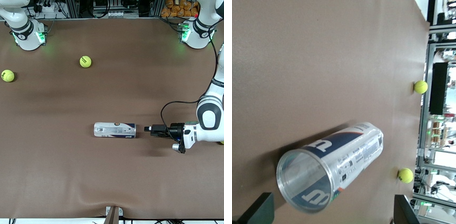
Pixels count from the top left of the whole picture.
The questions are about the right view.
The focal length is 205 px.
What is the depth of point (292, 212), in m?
0.276
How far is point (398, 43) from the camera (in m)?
0.681
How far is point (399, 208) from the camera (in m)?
0.133
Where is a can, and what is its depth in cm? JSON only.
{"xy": [335, 163], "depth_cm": 23.6}
